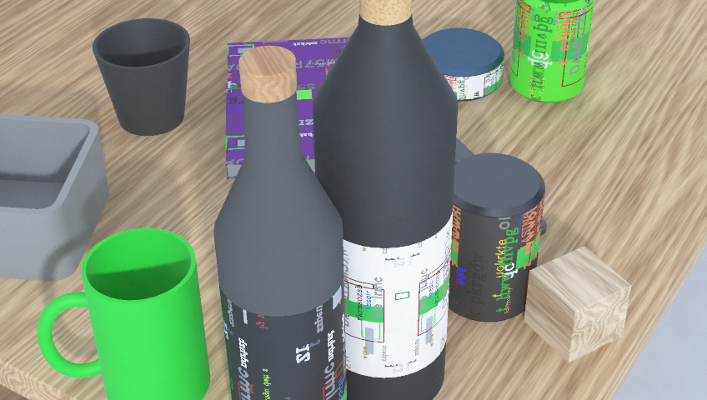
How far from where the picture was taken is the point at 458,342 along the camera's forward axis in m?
0.89

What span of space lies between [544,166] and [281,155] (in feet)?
1.49

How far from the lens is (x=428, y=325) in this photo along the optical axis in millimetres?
797

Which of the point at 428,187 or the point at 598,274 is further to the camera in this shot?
the point at 598,274

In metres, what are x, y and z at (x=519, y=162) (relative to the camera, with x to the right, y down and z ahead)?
(0.122, -0.027, 0.884)

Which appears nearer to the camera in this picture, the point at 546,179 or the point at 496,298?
the point at 496,298

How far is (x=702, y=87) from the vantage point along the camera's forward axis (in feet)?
3.80

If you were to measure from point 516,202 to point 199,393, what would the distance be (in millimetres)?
260

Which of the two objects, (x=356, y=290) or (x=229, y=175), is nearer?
(x=356, y=290)

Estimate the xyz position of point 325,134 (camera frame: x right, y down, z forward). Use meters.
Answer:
(-0.016, -0.039, 0.711)

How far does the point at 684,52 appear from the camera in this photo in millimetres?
1208

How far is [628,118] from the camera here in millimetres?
1119

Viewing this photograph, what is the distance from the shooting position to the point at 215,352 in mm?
890

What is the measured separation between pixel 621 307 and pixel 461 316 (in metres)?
0.12

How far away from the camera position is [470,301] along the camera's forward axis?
0.90 metres

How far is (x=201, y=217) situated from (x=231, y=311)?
11.94 inches

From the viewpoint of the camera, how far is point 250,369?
2.423 feet
